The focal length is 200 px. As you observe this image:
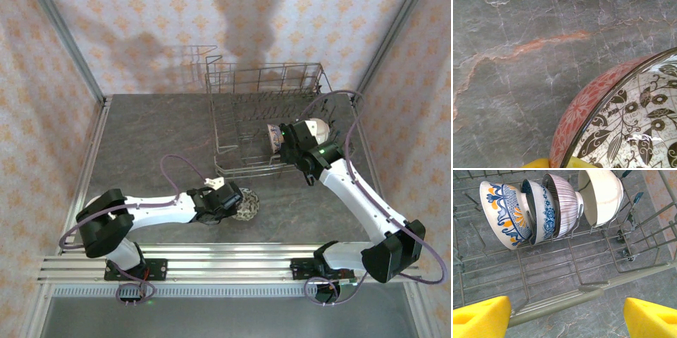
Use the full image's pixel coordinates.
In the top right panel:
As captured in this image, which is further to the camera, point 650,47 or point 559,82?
point 650,47

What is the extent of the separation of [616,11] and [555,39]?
5.3cm

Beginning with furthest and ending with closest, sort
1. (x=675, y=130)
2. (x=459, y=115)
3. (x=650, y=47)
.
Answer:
(x=650, y=47)
(x=675, y=130)
(x=459, y=115)

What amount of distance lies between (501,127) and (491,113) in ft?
0.035

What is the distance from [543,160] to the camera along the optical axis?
0.085 metres

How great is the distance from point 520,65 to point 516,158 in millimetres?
60

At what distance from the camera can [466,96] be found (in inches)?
4.39

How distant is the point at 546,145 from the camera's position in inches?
5.16

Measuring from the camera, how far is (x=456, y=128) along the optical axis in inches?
4.32

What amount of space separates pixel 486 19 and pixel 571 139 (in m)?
0.089

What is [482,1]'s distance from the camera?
0.114 metres

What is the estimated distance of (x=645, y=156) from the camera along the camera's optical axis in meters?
0.138

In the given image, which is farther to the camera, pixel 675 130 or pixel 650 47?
pixel 650 47

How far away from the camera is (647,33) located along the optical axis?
0.162 meters

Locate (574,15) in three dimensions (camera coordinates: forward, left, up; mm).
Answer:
(137, -7, 46)

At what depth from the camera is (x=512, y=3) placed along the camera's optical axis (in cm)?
12.1

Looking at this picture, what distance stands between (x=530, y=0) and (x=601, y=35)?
0.055 metres

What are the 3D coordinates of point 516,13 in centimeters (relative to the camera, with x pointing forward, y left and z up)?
(12.2, 3.0, 4.3)

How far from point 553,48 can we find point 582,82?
0.102 ft

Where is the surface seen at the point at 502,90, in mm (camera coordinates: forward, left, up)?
(119, 39, -4)

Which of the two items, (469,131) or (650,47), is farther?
(650,47)

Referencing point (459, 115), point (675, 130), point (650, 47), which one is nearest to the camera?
point (459, 115)

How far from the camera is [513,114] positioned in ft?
0.401
